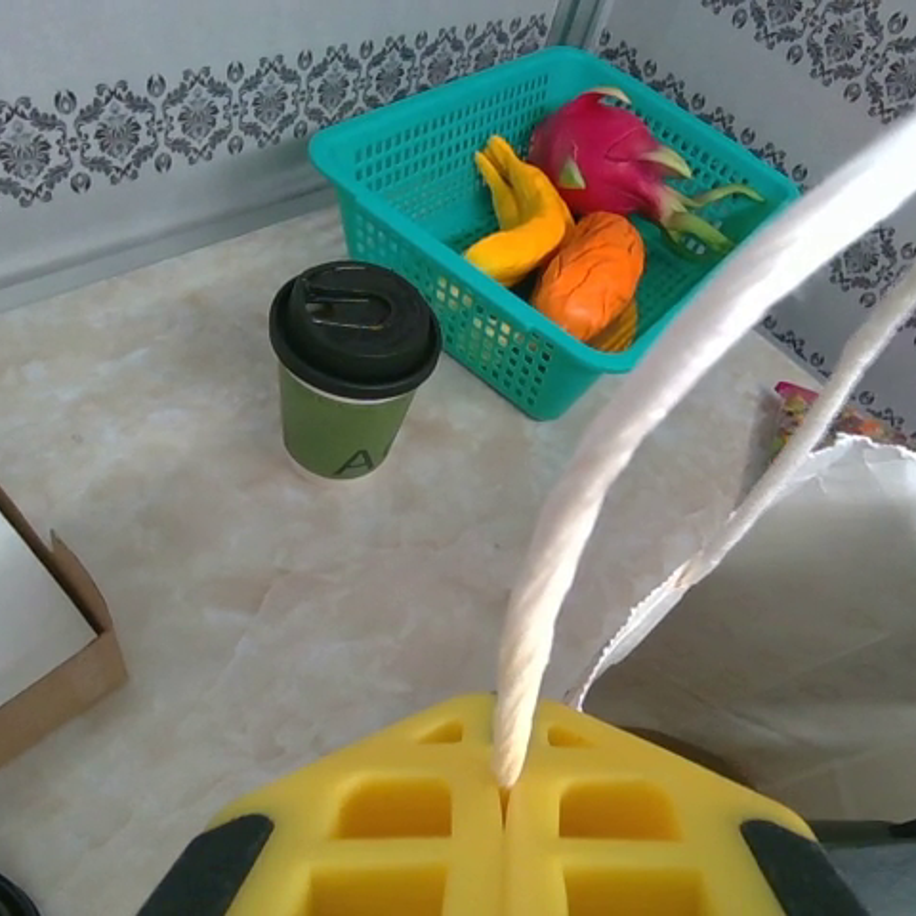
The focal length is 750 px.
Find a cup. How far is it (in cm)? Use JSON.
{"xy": [353, 333], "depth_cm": 37.1}
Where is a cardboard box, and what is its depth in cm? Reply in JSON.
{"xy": [96, 668], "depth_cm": 32.7}
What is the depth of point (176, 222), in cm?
56.5
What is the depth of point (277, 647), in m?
0.391
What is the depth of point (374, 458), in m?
0.445
